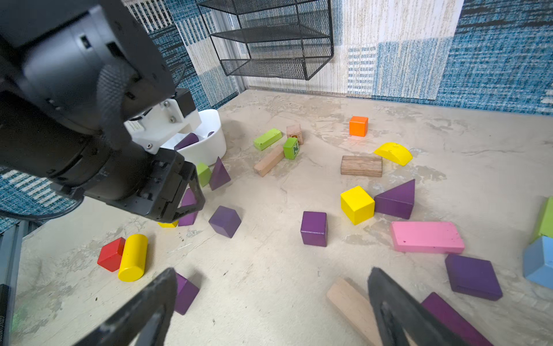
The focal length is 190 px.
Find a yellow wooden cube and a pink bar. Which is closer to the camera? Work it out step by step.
Yellow wooden cube: pixel (358, 203), depth ≈ 24.4 cm
Pink bar: pixel (417, 237), depth ≈ 21.4 cm
Comparison: 21.4 < 24.4
Closer to the camera: pink bar
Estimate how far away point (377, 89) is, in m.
0.485
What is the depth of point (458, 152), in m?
0.297
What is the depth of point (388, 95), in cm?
47.2
